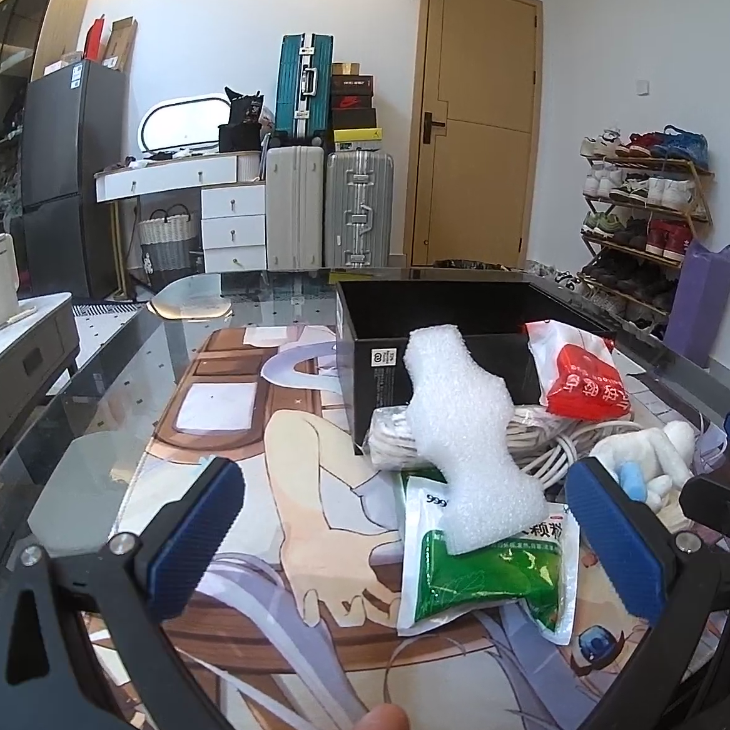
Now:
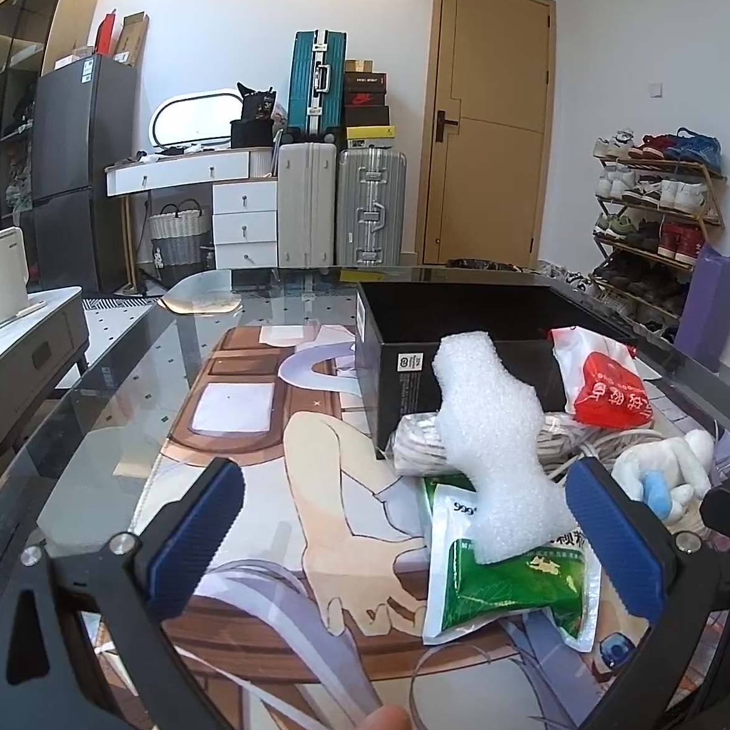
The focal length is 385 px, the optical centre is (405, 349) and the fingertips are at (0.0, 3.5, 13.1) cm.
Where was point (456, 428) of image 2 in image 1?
[425, 419]
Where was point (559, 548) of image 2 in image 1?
[534, 539]
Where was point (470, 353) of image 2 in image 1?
[438, 346]
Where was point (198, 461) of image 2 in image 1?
[182, 459]
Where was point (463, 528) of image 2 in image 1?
[435, 520]
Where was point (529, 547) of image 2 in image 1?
[499, 537]
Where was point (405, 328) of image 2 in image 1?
[380, 324]
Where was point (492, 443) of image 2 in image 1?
[460, 434]
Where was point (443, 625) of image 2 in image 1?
[416, 616]
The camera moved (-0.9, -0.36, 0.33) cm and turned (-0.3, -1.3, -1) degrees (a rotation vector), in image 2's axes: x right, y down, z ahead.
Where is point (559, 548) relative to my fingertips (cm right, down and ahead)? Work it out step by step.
In image 1: (534, 539)
Lens distortion: too large to triangulate
Depth by eye ≈ 13.6 cm
Right of the camera ≈ 6.4 cm
Down from the camera ≈ 8.3 cm
From the fingertips = (right, down, depth) - fingertips = (6.4, 8.3, 13.6) - (0.0, 3.5, 13.1) = (6.4, 4.8, 0.5) cm
Would the fingertips close on that exact spot? no
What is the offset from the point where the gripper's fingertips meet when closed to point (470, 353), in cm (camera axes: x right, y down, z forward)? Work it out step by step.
In image 1: (438, 346)
Lens distortion: small
With the camera's turn undone = (438, 346) rotated by (0.3, 1.3, 1) degrees = (447, 345)
Shift in x = 447 - 470 = -23 px
Pixels from centre = 447 - 405 = 42 px
Depth = (focal length × move right - pixels from centre × move ahead) / shift = (385 × (-0.9) - 42 × 0.33) / (-23) = (-346.5 - 13.86) / (-23) = -360.36 / (-23) = 15.7 cm
Right of the camera = (x - centre x) × depth / focal length = (470 - 405) × 15.7 / 385 = 2.7 cm
Down from the camera = (y - centre y) × depth / focal length = (353 - 349) × 15.7 / 385 = 0.2 cm
From the fingertips = (right, down, depth) - fingertips = (2.7, 0.2, 15.7) - (0.0, 3.5, 13.1) = (2.7, -3.3, 2.6) cm
Would the fingertips close on that exact spot? no
